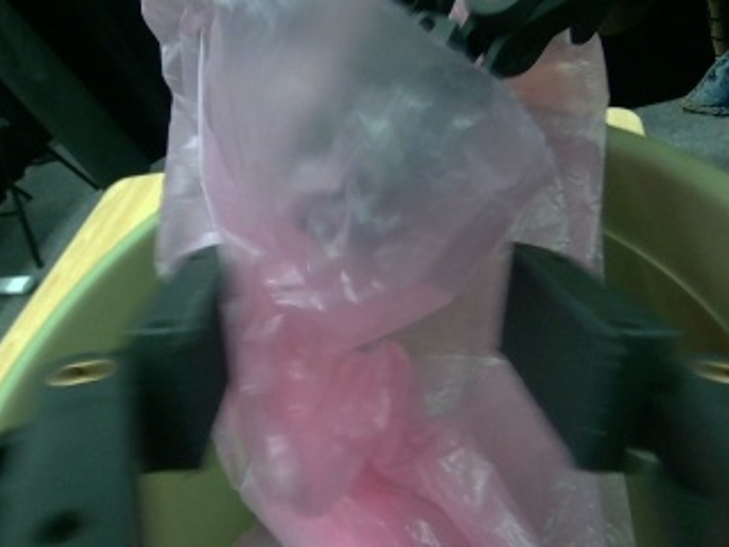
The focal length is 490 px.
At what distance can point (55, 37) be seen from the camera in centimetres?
122.8

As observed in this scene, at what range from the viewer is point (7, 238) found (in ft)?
6.221

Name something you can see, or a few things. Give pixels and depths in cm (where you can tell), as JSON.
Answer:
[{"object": "green bin", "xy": [691, 263], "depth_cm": 13.0}, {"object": "pink plastic bag", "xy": [363, 283]}]

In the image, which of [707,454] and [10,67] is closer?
[707,454]

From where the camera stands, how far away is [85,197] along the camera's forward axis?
1915mm

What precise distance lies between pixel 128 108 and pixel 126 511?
159.5 centimetres

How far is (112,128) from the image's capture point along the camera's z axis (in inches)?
55.41

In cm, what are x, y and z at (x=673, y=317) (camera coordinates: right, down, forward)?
(8.5, 1.2, 14.2)

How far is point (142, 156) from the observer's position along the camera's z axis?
4.947ft

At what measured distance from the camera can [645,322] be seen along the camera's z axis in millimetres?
75

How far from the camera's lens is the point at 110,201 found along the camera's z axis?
59.3 centimetres

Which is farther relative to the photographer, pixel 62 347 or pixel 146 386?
pixel 62 347

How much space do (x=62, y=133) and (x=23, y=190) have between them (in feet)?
3.356

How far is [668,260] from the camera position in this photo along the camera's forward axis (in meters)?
0.137

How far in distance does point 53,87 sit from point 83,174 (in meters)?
0.752

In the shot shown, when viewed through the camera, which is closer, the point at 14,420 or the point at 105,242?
the point at 14,420

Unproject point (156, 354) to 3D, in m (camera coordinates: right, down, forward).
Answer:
(-0.031, 0.012, 0.071)

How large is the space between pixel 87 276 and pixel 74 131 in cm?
142.7
